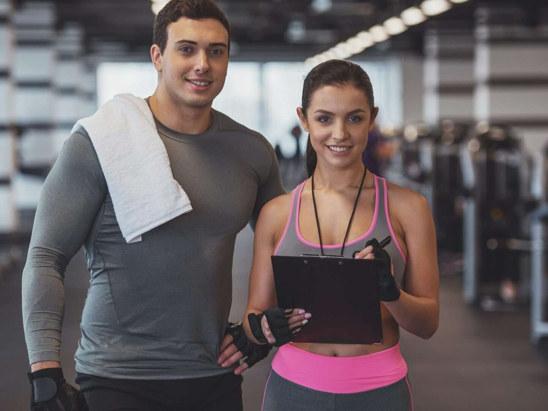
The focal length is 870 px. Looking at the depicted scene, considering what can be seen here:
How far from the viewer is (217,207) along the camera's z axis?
2.04m

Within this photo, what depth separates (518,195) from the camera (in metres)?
8.15

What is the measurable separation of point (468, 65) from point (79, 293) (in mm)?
13392

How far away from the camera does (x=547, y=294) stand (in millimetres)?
6360

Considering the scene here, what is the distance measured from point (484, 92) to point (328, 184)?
524 inches

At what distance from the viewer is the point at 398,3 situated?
1347 centimetres

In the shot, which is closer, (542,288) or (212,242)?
(212,242)

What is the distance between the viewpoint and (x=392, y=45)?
23.7 meters

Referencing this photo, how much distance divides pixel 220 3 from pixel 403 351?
1200cm

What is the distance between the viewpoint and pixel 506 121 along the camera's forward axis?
14.6 meters

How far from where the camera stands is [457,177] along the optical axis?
9.98m

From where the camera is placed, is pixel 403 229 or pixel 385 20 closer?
pixel 403 229

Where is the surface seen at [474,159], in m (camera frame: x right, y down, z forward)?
(1.75, -0.40, 7.66)

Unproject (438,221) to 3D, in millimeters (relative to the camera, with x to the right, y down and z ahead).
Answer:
(1841, 177, 9789)

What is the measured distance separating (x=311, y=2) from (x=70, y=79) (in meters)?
7.27

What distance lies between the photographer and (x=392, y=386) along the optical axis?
1.87 m

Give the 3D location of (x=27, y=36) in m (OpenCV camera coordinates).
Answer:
(-4.31, -2.95, 15.07)

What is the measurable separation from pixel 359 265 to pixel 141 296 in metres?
0.54

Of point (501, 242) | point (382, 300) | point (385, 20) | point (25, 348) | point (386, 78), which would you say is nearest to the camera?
point (382, 300)

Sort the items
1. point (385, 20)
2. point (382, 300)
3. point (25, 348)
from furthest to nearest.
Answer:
point (385, 20), point (25, 348), point (382, 300)

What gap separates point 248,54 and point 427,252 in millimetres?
25827

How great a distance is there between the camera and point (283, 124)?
2870 cm

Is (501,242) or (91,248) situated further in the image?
(501,242)
